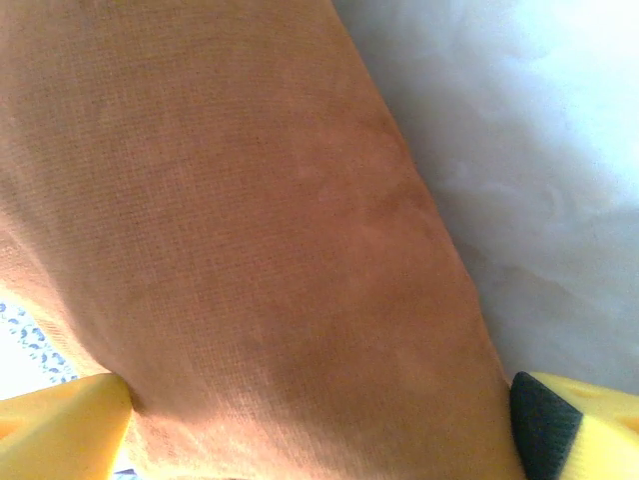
From the viewpoint of this photo, the surface at (213,361) is 72 millimetres away.
The difference in camera distance, the surface at (516,420) minus the surface at (52,93), is 20 millimetres.
The surface at (250,204) has a depth from the camera of 71 millimetres.
